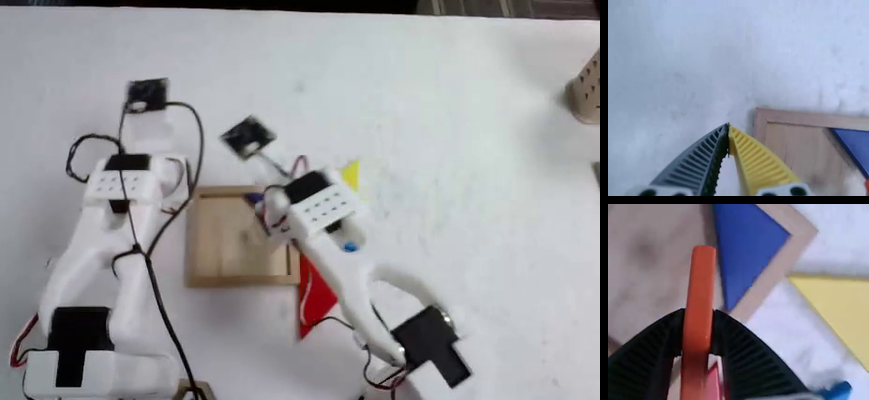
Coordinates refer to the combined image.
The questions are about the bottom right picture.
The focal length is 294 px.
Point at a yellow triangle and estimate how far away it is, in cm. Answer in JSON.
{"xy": [855, 316], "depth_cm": 15.5}
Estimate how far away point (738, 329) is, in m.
0.11
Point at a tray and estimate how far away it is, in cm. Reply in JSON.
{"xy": [609, 230], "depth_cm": 14.9}
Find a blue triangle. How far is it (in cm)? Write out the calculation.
Pixel: (743, 240)
Opposite edges: (717, 240), (786, 230)
Apparent size = sqrt((786 - 717)^2 + (240 - 230)^2) = 70 px
Real size ≈ 3.5 cm
Depth = focal length * real size / apparent size = 294 * 3.5 / 70 = 14.7 cm
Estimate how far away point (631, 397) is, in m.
0.08
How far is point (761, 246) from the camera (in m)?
0.15
